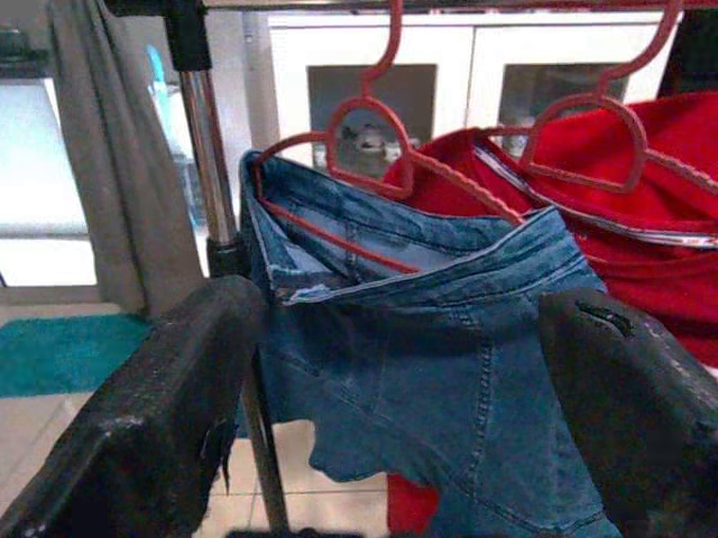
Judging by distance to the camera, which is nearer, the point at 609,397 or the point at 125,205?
the point at 609,397

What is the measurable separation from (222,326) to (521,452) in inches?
11.40

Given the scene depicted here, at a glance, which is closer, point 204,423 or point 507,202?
point 204,423

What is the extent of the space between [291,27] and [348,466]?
2.316ft

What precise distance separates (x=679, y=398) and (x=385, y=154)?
97.0 centimetres

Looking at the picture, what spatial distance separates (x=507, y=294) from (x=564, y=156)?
0.228 m

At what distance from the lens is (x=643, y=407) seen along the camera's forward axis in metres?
0.068

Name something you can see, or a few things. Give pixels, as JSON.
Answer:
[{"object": "red plastic hanger", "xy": [370, 135]}]

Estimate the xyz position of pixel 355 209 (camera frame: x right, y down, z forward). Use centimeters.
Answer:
(-0.9, -5.2, 39.7)

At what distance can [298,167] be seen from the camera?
0.412 m

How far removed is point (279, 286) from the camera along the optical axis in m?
0.356

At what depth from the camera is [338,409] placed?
0.453m

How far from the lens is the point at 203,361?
0.070 m

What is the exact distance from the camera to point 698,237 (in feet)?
0.995

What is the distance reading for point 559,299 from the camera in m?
0.091

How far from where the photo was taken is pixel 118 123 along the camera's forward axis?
1059 millimetres

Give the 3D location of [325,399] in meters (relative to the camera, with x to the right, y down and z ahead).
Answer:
(-0.040, 0.132, 0.457)

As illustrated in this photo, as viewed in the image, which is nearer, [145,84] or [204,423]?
[204,423]
